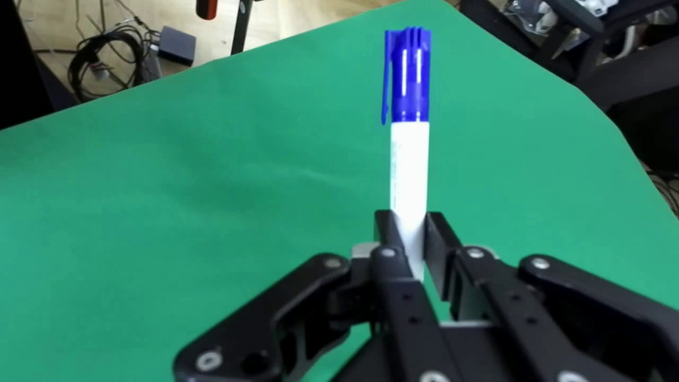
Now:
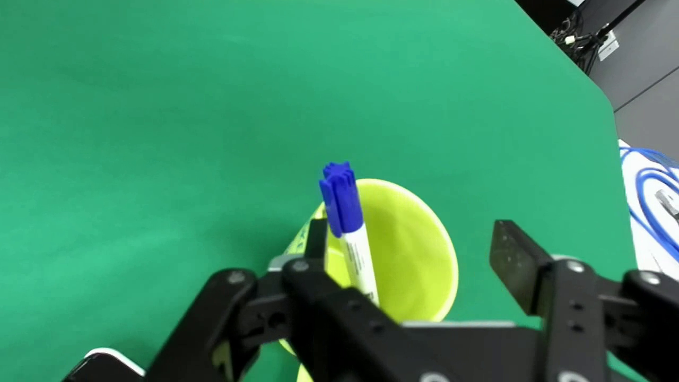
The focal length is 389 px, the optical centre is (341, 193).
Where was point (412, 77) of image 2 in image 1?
[475, 234]
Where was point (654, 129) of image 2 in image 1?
out of view
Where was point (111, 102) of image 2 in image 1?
[191, 222]
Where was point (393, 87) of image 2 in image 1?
hidden
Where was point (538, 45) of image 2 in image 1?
[649, 213]
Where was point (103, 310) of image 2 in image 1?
out of view
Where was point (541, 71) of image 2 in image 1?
[641, 246]
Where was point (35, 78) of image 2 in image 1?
[146, 193]
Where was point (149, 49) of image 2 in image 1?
[239, 176]
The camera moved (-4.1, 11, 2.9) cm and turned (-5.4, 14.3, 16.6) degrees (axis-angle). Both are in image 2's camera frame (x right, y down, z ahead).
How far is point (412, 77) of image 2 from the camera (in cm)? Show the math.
Match in image 1: (475, 234)
Lens distortion: small
Corrected for the turn = (475, 234) rotated by (5.4, -14.3, -16.6) degrees = (375, 172)
Parallax in y = 172 − 77 = 95 px
Pixels from centre = 172 − 193 = -21 px
Depth = (focal length × move down − pixels from centre × move ahead) ÷ parallax = (389 × 11 − (-21) × 2.9) ÷ 95 = (4279 − (-60.9)) ÷ 95 = 4339.9 ÷ 95 = 45.7 cm
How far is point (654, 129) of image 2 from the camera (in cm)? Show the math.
Match in image 1: out of view, so can't triangulate
Estimated depth ≈ 190.0 cm
